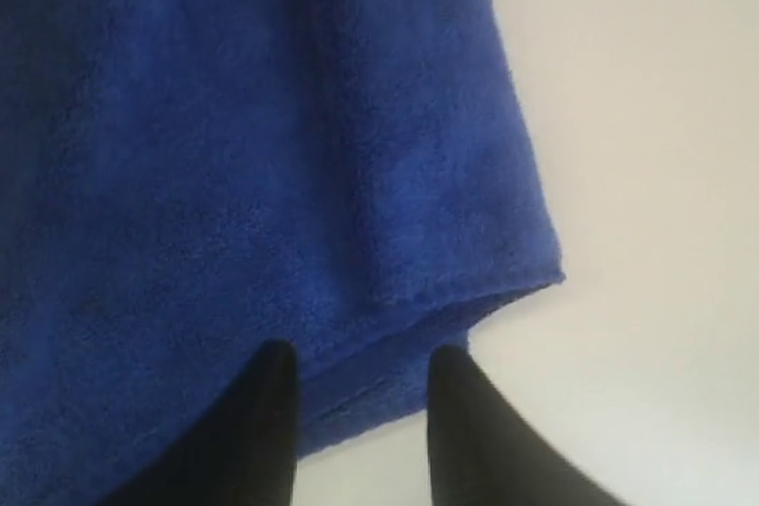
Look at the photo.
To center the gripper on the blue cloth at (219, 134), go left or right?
Going by the photo, left.
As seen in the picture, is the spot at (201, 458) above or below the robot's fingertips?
The spot at (201, 458) appears below the robot's fingertips in the picture.
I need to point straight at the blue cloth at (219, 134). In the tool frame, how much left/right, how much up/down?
Shift 3.1 cm left and 3.6 cm up.
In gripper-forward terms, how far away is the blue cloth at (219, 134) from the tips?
Around 4.6 cm forward.
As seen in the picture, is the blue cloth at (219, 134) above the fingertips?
Yes.
